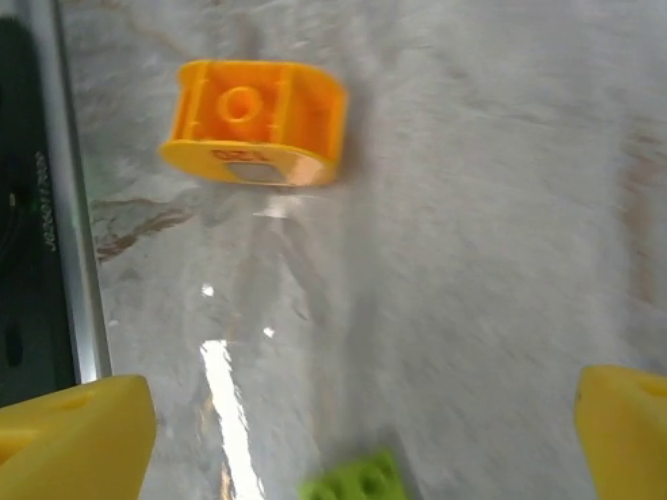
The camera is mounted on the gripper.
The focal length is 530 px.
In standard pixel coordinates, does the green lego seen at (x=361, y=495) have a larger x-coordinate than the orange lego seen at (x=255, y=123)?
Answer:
yes
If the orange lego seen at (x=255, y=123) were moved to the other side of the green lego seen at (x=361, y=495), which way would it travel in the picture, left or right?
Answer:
right
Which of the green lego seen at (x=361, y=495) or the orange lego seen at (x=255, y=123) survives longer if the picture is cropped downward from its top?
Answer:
the green lego
